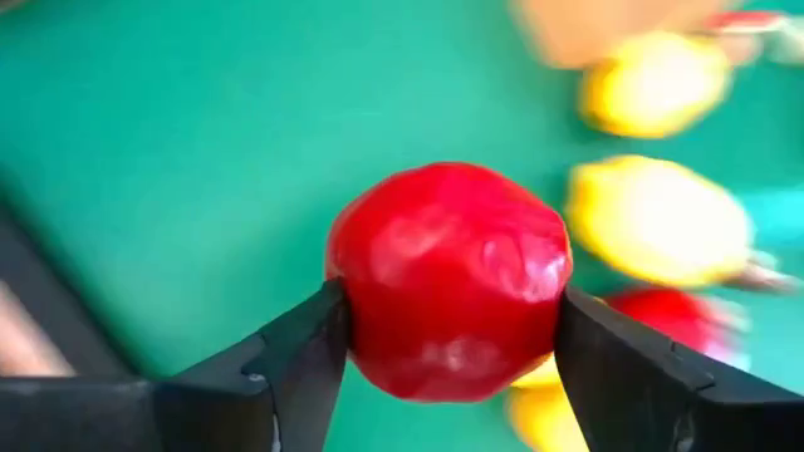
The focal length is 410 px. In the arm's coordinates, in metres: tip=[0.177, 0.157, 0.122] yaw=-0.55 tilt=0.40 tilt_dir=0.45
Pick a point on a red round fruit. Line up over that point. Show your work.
Red round fruit: pixel (449, 279)
Going straight down, the gripper lands at: (443, 300)
Offset right in the picture ≈ -0.006 m
Offset up in the picture ≈ 0.009 m
Picture right, in the arm's axes = (cos(yaw), sin(yaw)) = (cos(-0.55), sin(-0.55)) = (0.853, -0.523)
Picture up, in the arm's axes = (-sin(yaw), cos(yaw)) = (0.523, 0.853)
Move = offset right * picture right + offset up * picture up = -0.006 * (0.853, -0.523) + 0.009 * (0.523, 0.853) = (0.000, 0.011) m
New position = tip + move = (0.177, 0.157) + (0.000, 0.011) = (0.177, 0.168) m
Length of the move = sqrt(0.000^2 + 0.011^2) = 0.011 m
Lined up already (within 0.02 m)? 0.011 < 0.02, so yes
